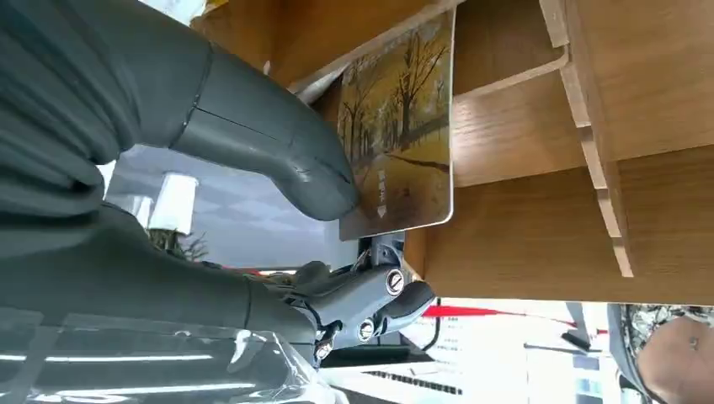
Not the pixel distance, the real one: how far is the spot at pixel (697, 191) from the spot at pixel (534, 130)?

~0.066 metres

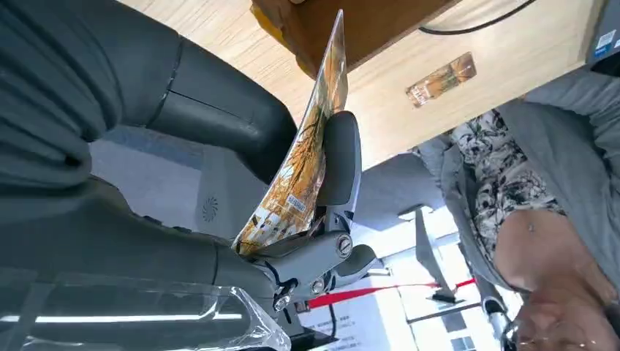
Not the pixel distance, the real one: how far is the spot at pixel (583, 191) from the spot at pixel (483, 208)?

~0.231 metres

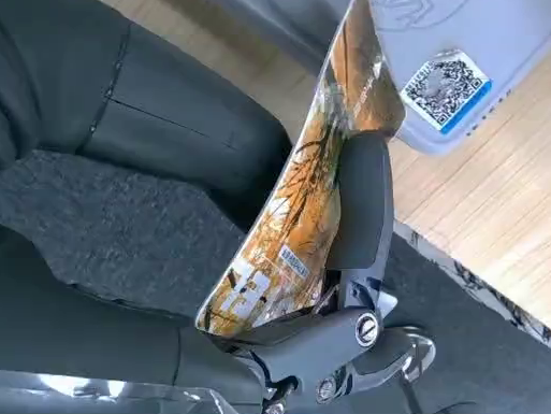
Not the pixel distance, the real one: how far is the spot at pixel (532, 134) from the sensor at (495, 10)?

~0.086 metres

